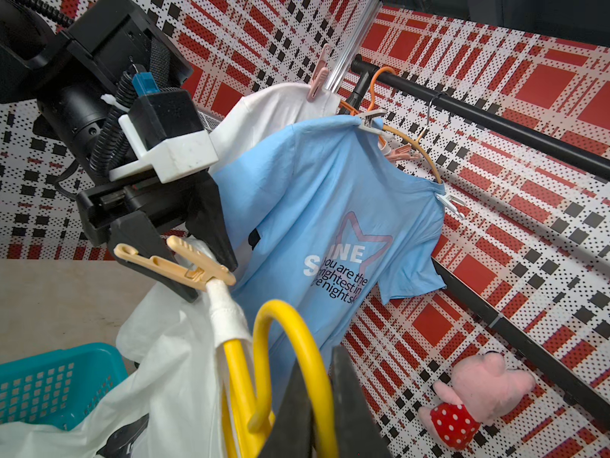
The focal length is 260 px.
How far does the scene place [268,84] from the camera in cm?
73.1

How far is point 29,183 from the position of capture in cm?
57.2

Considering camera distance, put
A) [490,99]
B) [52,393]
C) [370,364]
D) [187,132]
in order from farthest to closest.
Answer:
[370,364]
[490,99]
[52,393]
[187,132]

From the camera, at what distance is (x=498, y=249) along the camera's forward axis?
1.677 ft

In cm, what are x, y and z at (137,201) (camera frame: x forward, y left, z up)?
(20.4, 12.8, 2.0)

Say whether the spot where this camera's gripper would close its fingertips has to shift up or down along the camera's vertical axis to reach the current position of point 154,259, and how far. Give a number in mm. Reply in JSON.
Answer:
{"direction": "up", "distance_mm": 29}

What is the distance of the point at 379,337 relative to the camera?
27.04 inches

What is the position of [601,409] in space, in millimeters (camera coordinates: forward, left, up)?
(377, -466, -264)

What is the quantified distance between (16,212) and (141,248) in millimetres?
633

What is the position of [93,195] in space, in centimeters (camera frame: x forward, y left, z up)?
(19.5, 15.4, 2.3)

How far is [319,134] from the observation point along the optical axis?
34.0cm

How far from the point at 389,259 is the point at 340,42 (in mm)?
661

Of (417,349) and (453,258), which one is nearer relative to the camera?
(453,258)

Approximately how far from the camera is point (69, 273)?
62.7cm

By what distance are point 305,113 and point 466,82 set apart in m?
0.438

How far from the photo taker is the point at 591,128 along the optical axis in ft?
1.416

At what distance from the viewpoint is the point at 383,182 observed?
42.7 cm

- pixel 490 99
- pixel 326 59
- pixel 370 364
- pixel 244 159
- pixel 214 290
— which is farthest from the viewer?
pixel 326 59

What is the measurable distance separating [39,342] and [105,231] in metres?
0.467

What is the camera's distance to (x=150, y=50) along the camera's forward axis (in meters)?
0.216

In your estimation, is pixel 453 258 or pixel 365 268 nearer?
pixel 365 268

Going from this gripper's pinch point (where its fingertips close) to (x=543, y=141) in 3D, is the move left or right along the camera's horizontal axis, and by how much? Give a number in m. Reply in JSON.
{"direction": "right", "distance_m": 0.288}

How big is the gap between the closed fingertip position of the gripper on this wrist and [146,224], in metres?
0.173

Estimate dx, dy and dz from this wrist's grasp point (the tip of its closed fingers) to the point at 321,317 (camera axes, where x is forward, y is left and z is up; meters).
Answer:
(0.399, -0.028, -0.110)

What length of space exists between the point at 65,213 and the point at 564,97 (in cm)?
110.1

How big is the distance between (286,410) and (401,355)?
0.679m

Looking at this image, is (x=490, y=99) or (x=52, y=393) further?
(x=490, y=99)
